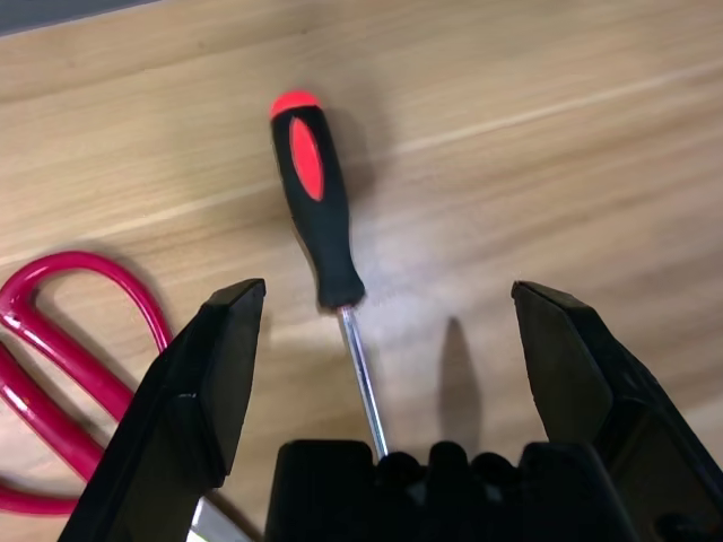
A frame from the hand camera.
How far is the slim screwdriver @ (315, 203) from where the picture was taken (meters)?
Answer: 0.163 m
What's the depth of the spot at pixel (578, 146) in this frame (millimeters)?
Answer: 190 mm
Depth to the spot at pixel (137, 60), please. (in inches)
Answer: 7.7 in
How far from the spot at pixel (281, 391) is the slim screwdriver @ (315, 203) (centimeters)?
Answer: 7.3 cm
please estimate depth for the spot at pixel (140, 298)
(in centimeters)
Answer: 17.2 cm
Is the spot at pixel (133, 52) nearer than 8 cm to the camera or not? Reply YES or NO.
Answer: NO
